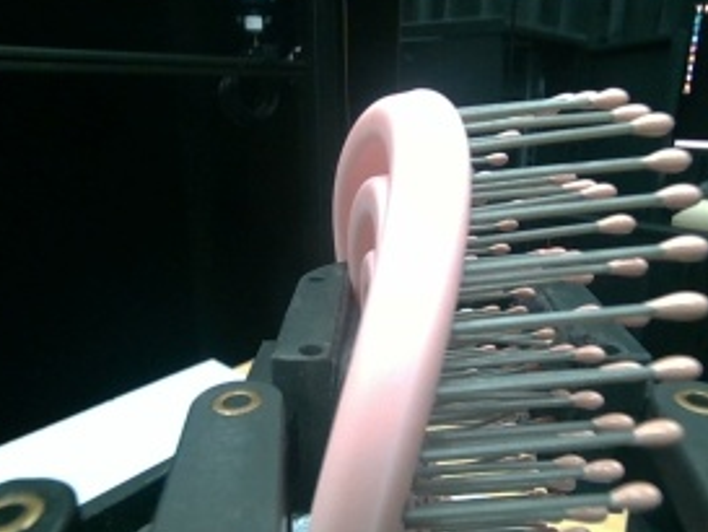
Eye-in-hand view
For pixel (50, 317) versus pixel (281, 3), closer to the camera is pixel (50, 317).
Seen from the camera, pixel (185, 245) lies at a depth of 1.38 meters.
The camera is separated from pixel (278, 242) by 1.58 meters.
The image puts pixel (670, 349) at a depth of 1.57 meters.
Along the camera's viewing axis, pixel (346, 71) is 1.45 meters out.
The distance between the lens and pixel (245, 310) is 1.55 meters.
